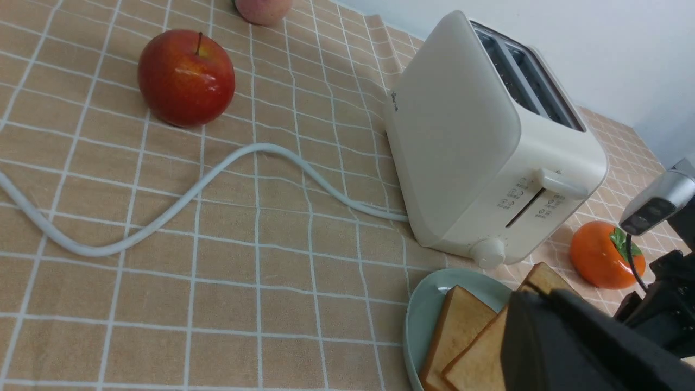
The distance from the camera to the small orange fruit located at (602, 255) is 56 centimetres.
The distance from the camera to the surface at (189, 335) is 32 centimetres.
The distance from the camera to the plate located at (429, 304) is 44 centimetres.
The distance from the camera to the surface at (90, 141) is 37 centimetres.
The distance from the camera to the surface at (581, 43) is 90 centimetres.
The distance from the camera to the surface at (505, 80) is 48 centimetres.
